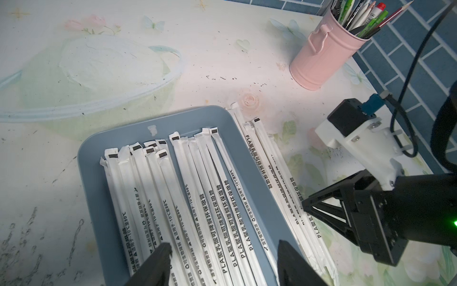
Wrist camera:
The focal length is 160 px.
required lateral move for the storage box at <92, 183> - Left.
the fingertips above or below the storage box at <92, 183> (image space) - Below.
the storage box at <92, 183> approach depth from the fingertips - 7.2 centimeters.
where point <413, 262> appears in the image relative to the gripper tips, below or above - Below.
